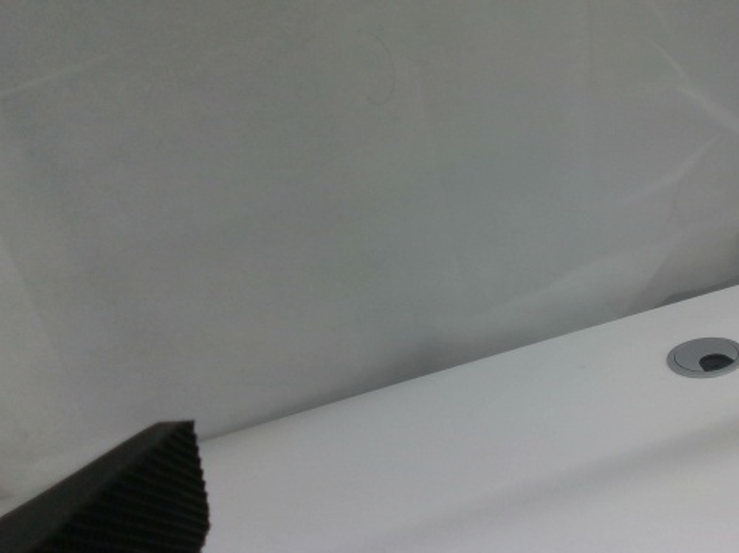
- What distance lies between the round grey grommet at (707, 357) and the tips of the gripper?
A) 21 cm
B) 5 cm
C) 10 cm
D) 43 cm
- D
